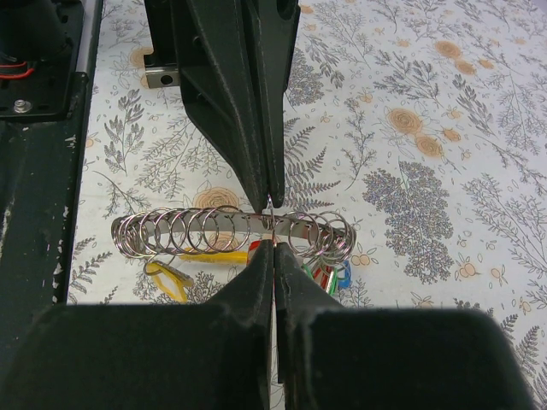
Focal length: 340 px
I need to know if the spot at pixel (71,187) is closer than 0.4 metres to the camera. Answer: Yes
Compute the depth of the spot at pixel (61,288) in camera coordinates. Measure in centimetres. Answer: Approx. 23.9 centimetres
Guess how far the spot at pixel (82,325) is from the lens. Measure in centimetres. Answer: Approx. 3.3 centimetres
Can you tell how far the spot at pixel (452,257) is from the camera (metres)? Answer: Approx. 0.293 metres
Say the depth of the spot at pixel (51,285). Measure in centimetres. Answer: Approx. 23.9 centimetres
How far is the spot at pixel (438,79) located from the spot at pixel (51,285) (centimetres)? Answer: Approx. 47.1 centimetres
